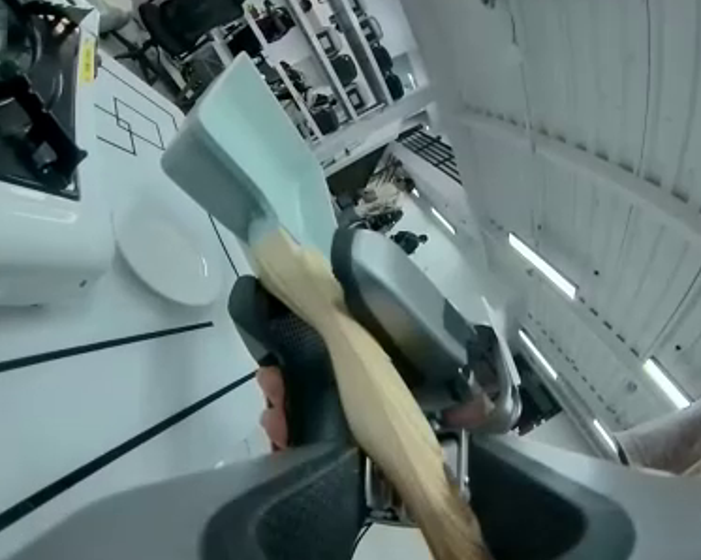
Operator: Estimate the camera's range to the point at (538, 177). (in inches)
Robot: 101.4 in.
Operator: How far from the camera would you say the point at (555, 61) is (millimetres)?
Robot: 1530 mm.
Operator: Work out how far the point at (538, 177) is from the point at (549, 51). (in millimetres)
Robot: 1364 mm.
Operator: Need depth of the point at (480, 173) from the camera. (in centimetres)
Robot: 387.3 cm.
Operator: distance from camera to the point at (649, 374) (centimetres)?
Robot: 192.2 cm.
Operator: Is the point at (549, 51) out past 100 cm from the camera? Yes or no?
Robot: Yes.
